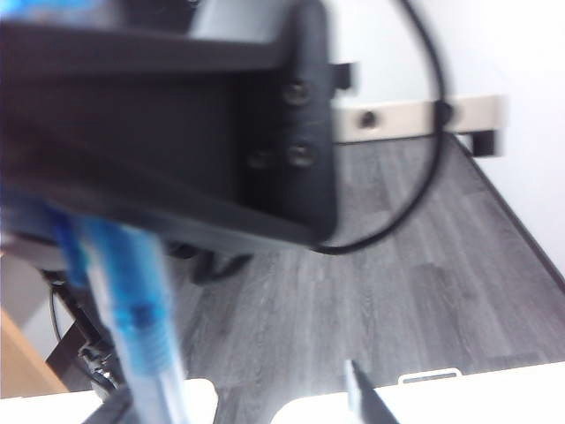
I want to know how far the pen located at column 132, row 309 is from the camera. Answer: The pen located at column 132, row 309 sits 2.7 inches from the camera.
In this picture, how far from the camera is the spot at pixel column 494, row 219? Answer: The distance from the camera to the spot at pixel column 494, row 219 is 69.7 inches.
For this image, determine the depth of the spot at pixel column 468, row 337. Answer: The image puts the spot at pixel column 468, row 337 at a depth of 50.5 inches.
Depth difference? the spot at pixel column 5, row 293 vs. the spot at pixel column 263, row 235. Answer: The spot at pixel column 5, row 293 is more remote from the camera than the spot at pixel column 263, row 235 by 46.8 inches.
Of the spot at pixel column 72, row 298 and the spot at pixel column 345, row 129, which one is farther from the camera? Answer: Checking the spot at pixel column 345, row 129 against the spot at pixel column 72, row 298, the farther from the camera turns out to be the spot at pixel column 72, row 298.
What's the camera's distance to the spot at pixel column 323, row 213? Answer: The estimated depth of the spot at pixel column 323, row 213 from the camera is 3.6 inches.
